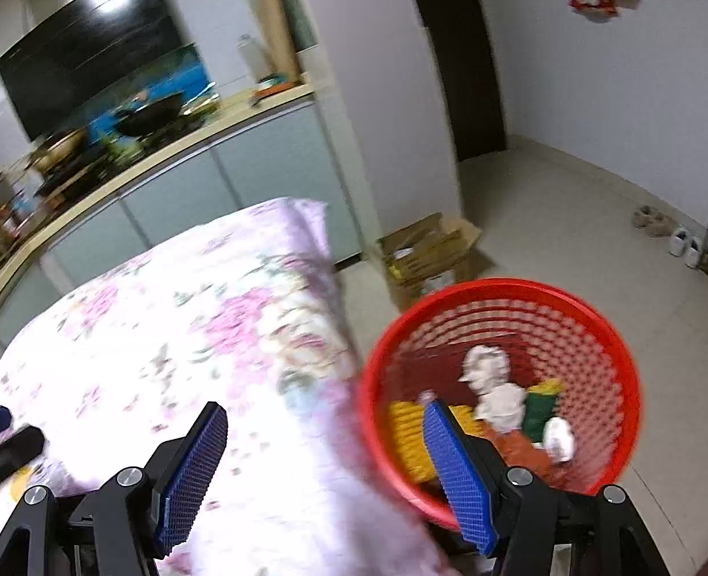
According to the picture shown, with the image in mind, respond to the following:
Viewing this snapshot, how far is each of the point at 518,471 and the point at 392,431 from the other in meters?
0.176

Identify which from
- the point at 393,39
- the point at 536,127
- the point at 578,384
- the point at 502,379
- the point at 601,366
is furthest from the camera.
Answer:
the point at 536,127

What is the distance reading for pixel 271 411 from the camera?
219mm

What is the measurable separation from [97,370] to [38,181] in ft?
5.237

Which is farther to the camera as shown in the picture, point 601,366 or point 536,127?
point 536,127

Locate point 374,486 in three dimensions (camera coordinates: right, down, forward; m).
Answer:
(0.014, 0.115, 0.182)

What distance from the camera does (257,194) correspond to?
119.2 centimetres

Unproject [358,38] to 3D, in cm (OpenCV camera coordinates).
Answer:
(2.6, -68.0, 78.5)

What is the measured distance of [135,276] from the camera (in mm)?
455

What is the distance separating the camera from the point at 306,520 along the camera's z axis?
15.9cm

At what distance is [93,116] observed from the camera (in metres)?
1.169

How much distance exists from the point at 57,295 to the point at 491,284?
144.8cm

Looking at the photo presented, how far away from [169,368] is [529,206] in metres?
1.691

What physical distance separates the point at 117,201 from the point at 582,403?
1.309 metres

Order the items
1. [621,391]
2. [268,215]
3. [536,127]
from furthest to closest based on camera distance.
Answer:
[536,127]
[268,215]
[621,391]

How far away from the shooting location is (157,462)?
7.3 centimetres

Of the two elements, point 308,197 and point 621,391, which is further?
point 308,197

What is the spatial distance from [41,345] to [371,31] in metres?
1.048

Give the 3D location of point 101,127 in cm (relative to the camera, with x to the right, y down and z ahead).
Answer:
(-115.4, -79.8, 122.0)

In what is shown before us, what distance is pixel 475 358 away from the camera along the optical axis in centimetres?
31.1

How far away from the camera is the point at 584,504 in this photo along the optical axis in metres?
0.063

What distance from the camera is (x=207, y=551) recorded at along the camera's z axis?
15.1 cm

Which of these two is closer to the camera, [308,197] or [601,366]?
[601,366]
